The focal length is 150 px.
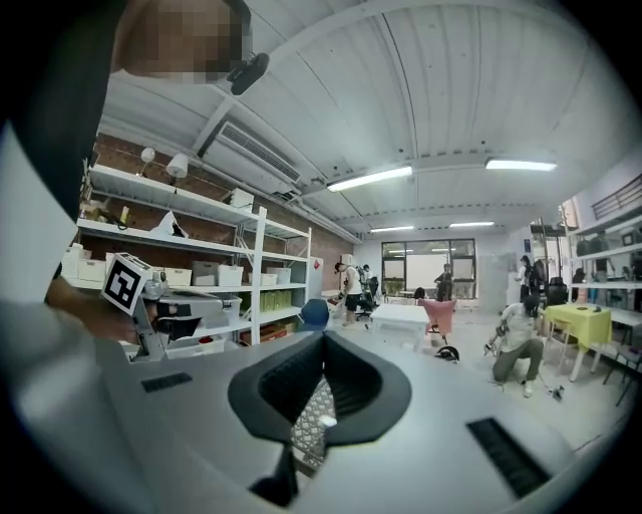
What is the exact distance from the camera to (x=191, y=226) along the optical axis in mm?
1516

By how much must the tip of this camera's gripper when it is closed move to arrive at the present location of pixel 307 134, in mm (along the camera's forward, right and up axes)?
(1441, -215, 1569)

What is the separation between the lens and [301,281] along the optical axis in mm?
2553

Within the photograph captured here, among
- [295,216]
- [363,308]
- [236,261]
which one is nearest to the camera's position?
[236,261]

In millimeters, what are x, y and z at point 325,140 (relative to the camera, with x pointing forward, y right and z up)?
(1648, 0, 1501)

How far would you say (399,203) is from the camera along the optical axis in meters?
3.177

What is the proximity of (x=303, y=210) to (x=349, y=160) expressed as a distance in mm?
1372

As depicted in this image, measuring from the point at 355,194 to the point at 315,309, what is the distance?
238.9 cm

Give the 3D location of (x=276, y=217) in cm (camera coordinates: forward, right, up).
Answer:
(278.2, -94.7, 77.2)

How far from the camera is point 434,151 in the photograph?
1.530 metres

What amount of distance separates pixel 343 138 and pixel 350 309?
3.197m

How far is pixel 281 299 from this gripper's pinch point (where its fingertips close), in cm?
238.5

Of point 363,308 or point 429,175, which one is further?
point 363,308

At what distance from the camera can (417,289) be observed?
4769 mm

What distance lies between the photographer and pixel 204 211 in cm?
142.7

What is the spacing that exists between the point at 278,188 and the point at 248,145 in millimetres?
892

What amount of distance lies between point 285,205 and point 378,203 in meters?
2.099

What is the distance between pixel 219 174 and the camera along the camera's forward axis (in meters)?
1.618

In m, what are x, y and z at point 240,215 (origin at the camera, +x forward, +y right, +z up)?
(1.577, -0.985, 0.486)

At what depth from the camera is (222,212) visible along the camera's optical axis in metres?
1.463

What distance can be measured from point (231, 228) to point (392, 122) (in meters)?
2.500

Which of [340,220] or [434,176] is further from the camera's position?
[340,220]

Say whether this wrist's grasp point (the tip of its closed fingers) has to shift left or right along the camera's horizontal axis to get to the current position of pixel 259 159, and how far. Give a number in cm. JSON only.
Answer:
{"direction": "left", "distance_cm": 82.4}

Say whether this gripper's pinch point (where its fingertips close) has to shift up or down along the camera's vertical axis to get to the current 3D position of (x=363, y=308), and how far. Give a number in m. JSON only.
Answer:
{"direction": "down", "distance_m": 1.333}

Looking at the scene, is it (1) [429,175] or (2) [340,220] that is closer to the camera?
(1) [429,175]

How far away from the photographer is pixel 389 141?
5.082ft

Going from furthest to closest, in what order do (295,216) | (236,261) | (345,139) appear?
(295,216) → (236,261) → (345,139)
